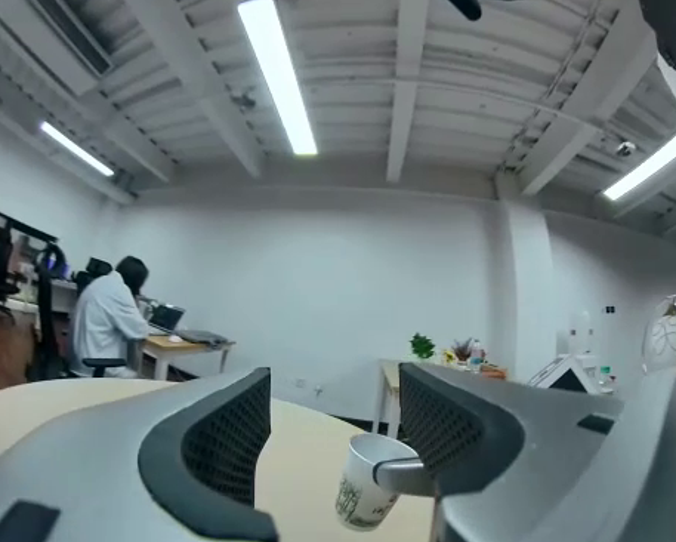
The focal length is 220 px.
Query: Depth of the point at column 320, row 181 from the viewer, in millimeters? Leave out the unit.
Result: 2572
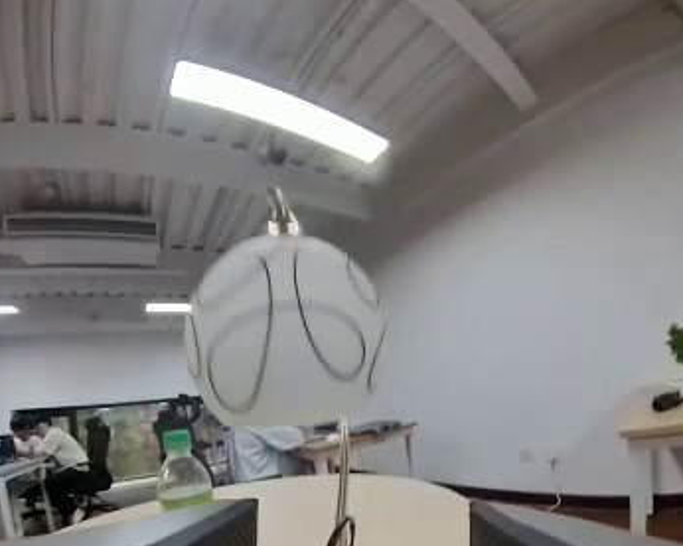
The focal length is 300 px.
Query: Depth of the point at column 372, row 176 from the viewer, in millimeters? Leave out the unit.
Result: 2975
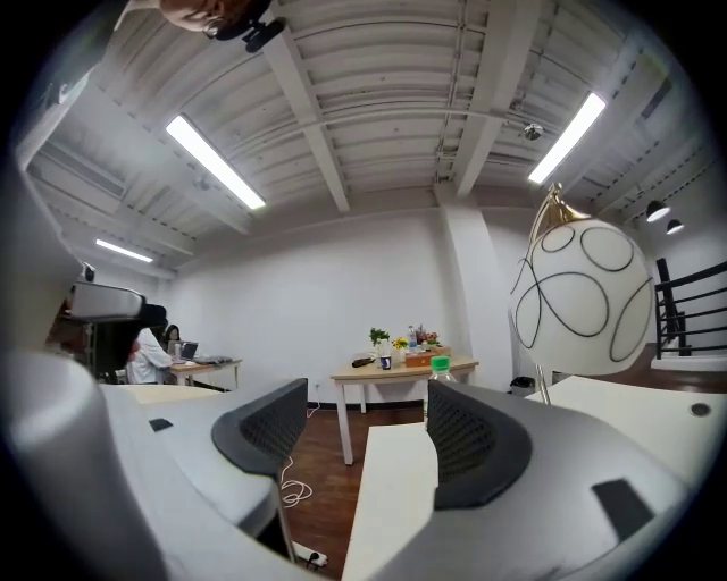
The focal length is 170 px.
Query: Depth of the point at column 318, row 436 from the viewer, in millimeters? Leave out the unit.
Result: 1396
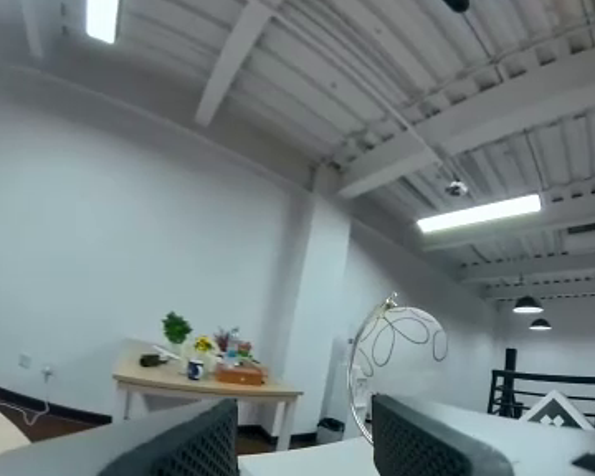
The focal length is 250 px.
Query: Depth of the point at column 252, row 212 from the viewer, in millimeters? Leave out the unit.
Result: 2491
